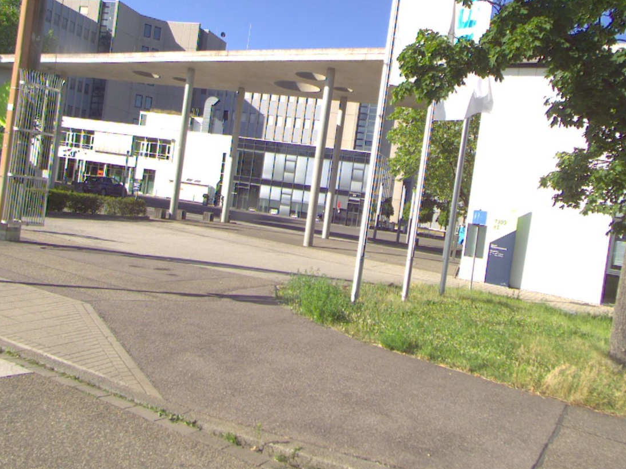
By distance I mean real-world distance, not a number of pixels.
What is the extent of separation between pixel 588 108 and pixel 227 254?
460 inches

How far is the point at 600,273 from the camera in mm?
18785

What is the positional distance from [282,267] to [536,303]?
7.65 meters

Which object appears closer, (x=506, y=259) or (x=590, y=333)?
(x=590, y=333)

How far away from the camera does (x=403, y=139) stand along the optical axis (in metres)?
37.7

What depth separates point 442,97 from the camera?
7419 millimetres

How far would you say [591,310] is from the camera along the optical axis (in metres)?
17.3

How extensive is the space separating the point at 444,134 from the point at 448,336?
89.3 ft

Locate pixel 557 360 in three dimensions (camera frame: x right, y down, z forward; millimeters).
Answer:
(3504, 1729, 8178)

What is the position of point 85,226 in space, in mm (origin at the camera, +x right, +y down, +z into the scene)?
(-8158, -290, 20324)

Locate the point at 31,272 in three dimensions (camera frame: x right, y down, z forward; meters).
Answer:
(-4.41, 0.58, 8.93)

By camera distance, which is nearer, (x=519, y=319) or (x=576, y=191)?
(x=576, y=191)

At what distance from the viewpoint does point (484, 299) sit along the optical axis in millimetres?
15131

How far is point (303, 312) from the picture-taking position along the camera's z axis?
312 inches

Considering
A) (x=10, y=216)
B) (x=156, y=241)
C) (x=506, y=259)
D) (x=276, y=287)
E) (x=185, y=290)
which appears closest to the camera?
(x=185, y=290)

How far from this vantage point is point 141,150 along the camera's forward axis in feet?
224

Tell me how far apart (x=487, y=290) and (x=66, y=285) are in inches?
553

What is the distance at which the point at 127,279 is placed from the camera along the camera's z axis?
922 cm

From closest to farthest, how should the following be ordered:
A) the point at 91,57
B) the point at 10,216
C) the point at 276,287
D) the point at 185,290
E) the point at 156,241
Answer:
1. the point at 185,290
2. the point at 276,287
3. the point at 10,216
4. the point at 156,241
5. the point at 91,57

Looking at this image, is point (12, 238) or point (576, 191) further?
point (12, 238)

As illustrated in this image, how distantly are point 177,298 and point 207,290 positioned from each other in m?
1.00

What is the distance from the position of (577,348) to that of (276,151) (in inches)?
2194

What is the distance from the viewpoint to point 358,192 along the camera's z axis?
201 ft
